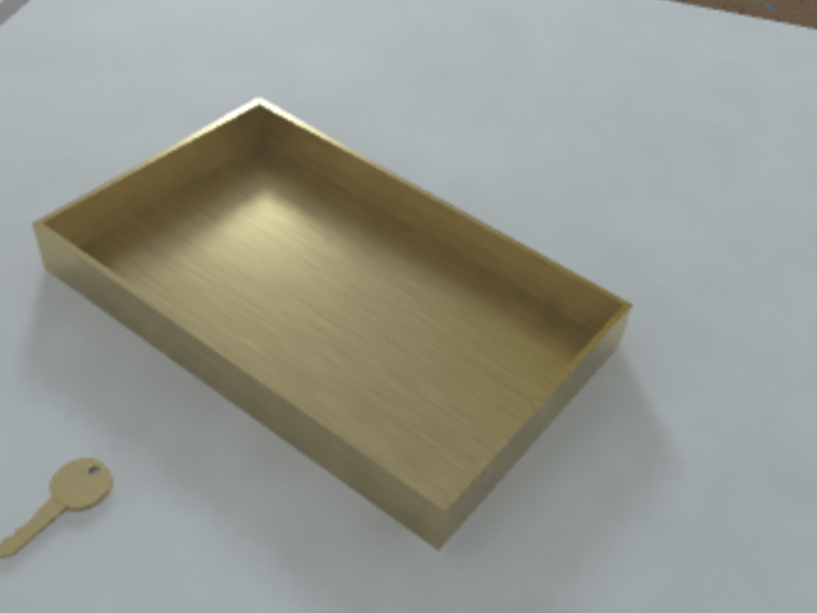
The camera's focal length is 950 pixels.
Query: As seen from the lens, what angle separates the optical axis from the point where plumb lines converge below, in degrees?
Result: 45
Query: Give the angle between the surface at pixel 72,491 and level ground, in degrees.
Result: 1
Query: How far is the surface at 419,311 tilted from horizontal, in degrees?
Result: 0
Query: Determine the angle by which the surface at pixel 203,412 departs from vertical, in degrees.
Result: 90
